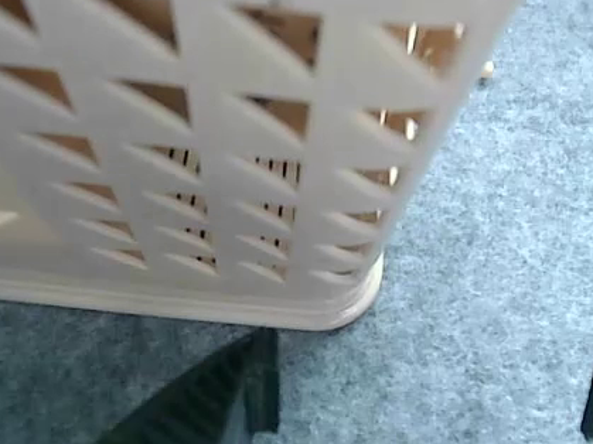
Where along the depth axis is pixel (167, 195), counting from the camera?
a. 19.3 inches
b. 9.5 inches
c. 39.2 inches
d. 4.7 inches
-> d
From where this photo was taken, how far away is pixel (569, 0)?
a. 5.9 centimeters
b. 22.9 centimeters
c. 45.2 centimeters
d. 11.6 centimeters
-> b
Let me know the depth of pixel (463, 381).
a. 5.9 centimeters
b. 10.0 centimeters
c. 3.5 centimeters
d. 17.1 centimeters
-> d
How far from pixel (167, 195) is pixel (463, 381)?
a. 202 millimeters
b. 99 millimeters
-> b
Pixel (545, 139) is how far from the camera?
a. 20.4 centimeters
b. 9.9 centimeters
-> a
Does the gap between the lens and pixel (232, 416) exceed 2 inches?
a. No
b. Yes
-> b
